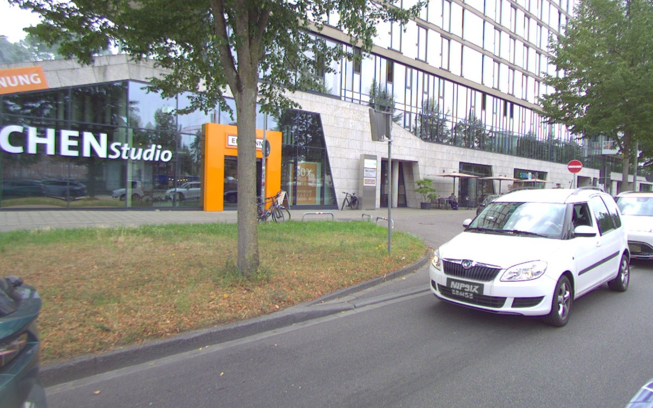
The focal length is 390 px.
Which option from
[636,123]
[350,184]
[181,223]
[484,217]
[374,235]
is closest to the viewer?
[484,217]

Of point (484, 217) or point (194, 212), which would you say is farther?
point (194, 212)

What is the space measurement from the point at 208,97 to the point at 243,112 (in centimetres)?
329

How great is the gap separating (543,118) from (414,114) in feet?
33.2

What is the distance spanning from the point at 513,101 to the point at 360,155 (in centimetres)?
2229

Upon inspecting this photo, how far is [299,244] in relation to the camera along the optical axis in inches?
352

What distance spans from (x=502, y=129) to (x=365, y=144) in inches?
726

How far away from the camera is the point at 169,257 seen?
7.33 metres

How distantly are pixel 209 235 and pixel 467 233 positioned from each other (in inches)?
268

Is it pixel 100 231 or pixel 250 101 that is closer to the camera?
pixel 250 101

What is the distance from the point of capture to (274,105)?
8.86 m

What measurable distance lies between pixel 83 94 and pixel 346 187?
16183 mm

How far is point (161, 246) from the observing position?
8552mm

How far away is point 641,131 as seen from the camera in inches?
767

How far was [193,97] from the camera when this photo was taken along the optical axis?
8366mm

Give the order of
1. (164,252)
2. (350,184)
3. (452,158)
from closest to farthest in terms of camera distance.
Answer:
(164,252)
(350,184)
(452,158)

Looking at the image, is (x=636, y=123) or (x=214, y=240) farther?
(x=636, y=123)

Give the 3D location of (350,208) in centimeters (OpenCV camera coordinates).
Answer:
(150, 29, 2408)

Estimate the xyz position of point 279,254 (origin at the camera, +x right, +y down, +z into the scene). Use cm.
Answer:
(-91, 95, 770)

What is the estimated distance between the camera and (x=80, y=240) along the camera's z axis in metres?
8.73

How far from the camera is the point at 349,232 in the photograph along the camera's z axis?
12.0 meters

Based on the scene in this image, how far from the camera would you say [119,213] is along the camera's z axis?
15.1m

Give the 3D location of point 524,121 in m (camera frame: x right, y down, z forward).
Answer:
(20.22, -8.05, 39.20)
